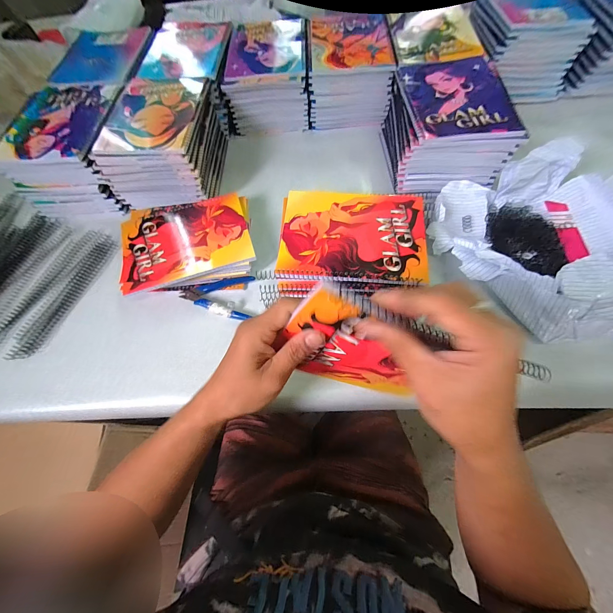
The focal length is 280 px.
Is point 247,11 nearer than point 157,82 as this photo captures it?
No

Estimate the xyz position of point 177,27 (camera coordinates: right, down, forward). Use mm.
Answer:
(-270, -587, 578)

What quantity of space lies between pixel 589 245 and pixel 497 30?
1.456 feet

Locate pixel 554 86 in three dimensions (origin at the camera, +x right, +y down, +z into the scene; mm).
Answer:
(512, -453, 567)

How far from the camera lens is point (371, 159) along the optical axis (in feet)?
1.773

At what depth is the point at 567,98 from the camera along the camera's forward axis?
1.887 ft

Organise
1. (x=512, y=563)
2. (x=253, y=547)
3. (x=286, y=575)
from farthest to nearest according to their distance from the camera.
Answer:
(x=253, y=547)
(x=286, y=575)
(x=512, y=563)

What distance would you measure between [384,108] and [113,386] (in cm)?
67.8

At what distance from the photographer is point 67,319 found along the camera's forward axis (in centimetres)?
42.9

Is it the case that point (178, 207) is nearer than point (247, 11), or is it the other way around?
point (178, 207)

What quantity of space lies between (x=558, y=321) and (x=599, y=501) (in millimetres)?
1065

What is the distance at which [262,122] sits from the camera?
1.879 feet

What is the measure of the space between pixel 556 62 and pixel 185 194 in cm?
76.4

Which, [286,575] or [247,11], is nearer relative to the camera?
[286,575]

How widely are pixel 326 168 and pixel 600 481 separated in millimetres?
1319

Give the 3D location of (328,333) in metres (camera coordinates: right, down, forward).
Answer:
(0.019, 0.022, 0.230)

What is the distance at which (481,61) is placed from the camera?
0.465 m

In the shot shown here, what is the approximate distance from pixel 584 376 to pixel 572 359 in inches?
1.37

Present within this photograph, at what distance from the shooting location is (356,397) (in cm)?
36.6

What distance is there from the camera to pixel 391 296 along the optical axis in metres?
0.175

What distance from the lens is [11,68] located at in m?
0.566

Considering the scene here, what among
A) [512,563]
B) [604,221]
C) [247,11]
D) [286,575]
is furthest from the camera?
[247,11]

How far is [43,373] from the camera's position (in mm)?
394
